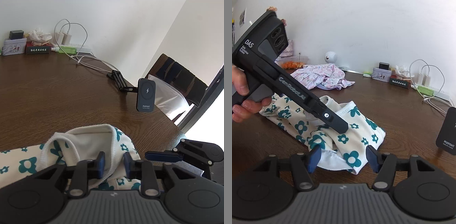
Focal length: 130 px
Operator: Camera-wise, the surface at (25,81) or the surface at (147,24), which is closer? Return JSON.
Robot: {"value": "surface at (25,81)"}
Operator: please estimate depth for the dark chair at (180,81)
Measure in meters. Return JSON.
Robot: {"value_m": 0.764}
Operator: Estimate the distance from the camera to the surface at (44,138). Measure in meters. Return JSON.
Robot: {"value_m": 0.190}
